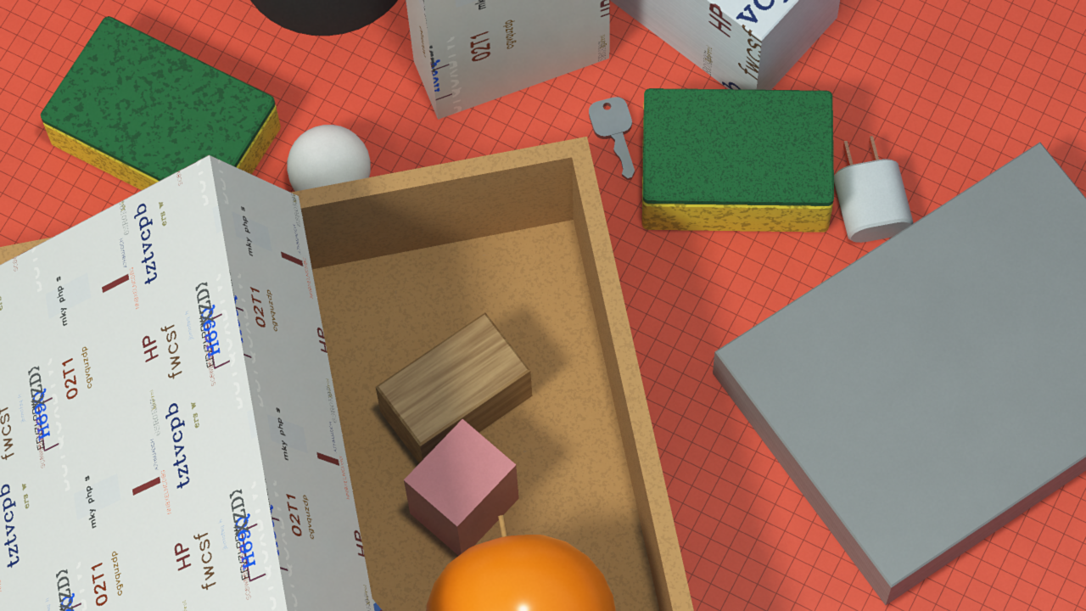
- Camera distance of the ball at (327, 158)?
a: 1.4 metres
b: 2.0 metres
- a
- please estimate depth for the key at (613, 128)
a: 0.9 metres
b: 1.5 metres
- b
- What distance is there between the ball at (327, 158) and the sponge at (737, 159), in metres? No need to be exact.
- 0.2 metres.
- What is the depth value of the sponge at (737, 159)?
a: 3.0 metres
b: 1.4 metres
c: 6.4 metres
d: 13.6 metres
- b
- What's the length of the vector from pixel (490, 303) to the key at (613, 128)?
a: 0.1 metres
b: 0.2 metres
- a
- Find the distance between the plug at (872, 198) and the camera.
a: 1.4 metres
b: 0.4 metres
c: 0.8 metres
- a
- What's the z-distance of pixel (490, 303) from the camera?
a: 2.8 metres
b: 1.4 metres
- b
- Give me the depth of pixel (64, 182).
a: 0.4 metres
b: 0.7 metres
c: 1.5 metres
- c
